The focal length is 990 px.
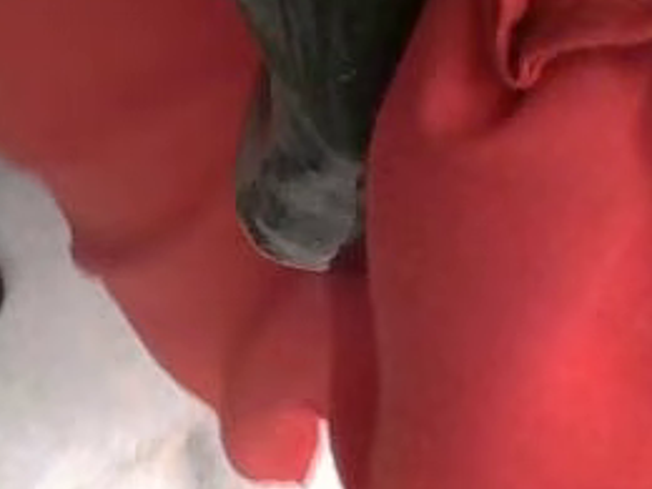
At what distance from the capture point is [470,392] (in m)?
0.07

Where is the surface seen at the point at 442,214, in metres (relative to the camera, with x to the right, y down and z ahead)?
(0.007, -0.002, 0.059)

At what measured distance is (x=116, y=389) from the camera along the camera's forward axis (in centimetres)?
72.3

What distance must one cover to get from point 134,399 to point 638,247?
2.287 ft

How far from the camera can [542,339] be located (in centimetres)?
6.3

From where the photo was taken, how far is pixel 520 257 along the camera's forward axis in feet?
0.19

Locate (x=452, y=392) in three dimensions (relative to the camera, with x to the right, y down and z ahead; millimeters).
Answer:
(9, 10, 68)

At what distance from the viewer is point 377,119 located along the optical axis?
0.201 feet

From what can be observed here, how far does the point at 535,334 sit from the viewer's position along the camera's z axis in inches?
2.47

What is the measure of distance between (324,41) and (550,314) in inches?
0.87

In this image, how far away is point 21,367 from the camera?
70.0 cm

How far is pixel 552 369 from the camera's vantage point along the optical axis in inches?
2.53

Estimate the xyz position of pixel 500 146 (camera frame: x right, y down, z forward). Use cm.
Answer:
(1.0, -0.5, 5.5)

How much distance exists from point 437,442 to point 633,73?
0.102ft

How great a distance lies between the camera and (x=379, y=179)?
6.2 cm
